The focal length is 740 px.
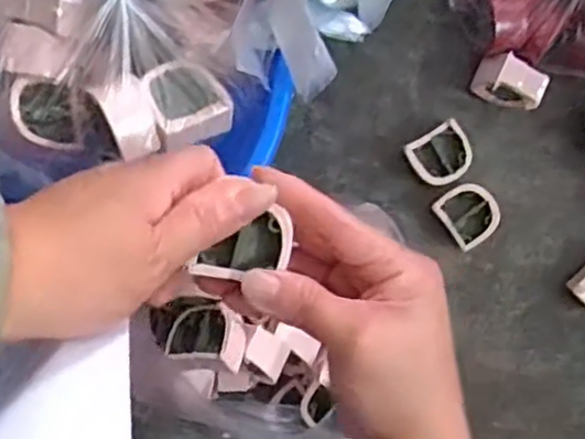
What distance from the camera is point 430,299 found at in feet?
1.041

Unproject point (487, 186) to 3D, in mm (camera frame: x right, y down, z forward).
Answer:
(155, -26, 578)

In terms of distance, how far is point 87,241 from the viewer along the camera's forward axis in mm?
270

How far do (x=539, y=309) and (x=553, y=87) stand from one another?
0.175 m

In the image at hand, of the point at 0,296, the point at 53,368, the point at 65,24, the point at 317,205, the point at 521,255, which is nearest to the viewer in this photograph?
the point at 0,296

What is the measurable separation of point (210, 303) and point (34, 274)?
0.824 feet

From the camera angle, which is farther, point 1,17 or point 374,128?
point 374,128

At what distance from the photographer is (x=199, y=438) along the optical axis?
0.605 metres

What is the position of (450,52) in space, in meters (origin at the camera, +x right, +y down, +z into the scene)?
(0.125, -0.133, 0.579)

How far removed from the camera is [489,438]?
59.1 centimetres

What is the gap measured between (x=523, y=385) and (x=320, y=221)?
0.344 m

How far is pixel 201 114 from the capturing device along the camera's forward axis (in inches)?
16.53

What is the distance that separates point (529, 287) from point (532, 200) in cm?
7.0

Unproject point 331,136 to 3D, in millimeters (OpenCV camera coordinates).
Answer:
(31, -68, 597)

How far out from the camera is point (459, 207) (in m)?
0.566

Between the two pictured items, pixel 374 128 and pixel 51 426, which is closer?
pixel 51 426

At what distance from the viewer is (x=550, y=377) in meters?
0.582

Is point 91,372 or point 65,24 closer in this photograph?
point 91,372

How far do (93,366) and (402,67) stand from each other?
387mm

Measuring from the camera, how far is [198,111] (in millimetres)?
421

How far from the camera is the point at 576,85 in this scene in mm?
556

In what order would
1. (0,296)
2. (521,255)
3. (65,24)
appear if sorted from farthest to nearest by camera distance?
(521,255) → (65,24) → (0,296)

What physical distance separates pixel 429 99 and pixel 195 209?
0.335 meters
